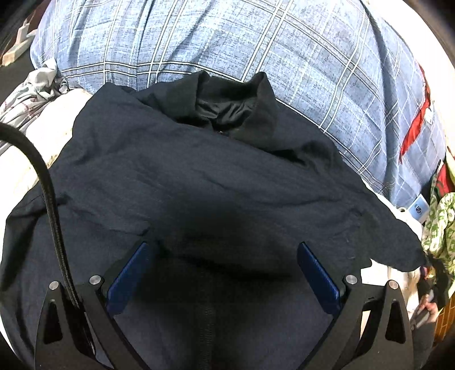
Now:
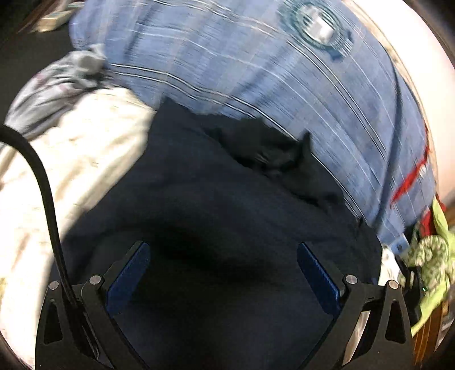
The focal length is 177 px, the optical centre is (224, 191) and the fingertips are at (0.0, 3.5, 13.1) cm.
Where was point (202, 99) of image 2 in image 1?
[140, 74]
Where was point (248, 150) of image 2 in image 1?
[188, 107]
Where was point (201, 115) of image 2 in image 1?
[143, 89]
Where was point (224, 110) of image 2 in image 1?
[163, 78]
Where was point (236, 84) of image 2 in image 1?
[169, 48]
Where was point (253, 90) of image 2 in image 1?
[187, 48]
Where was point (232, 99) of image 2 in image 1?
[169, 64]
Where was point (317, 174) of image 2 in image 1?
[286, 119]
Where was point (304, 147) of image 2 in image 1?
[258, 88]
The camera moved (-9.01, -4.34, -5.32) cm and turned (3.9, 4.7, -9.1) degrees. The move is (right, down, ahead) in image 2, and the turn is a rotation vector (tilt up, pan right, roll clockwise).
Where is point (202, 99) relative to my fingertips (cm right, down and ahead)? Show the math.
Match in image 1: (140, 74)
Lens distortion: too large to triangulate
Estimated depth ~ 28.2 cm
Right of the camera ~ -4.0 cm
Down from the camera ~ -16.4 cm
From the fingertips = (right, down, depth) - fingertips = (-4.0, -16.4, 28.2) - (0.0, 3.5, 13.1) = (-4.0, -19.9, 15.1) cm
If I closed now, would that point be between the fingertips? no
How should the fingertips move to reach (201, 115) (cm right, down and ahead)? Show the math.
Match in image 1: (143, 89)
Lens distortion: too large to triangulate
Estimated depth ~ 29.1 cm
Right of the camera ~ -4.1 cm
Down from the camera ~ -13.6 cm
From the fingertips = (right, down, depth) - fingertips = (-4.1, -13.6, 29.1) - (0.0, 3.5, 13.1) = (-4.1, -17.1, 16.0) cm
If I closed now, would that point be between the fingertips? no
